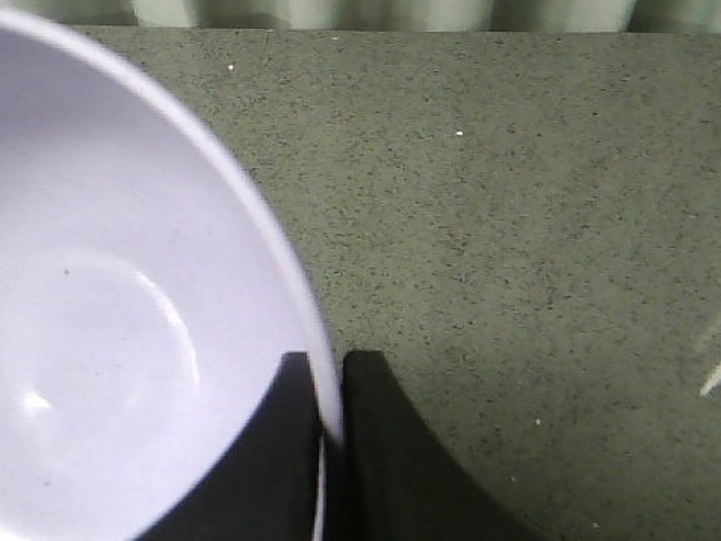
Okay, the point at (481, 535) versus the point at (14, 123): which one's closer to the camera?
The point at (481, 535).
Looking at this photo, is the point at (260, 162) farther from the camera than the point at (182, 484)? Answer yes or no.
yes
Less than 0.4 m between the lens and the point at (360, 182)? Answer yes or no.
no
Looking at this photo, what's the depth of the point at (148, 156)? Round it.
The point at (148, 156) sits about 0.15 m away.
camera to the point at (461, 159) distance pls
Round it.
Its depth is about 0.57 m.
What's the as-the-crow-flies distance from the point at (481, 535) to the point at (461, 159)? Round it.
Close to 0.51 m.
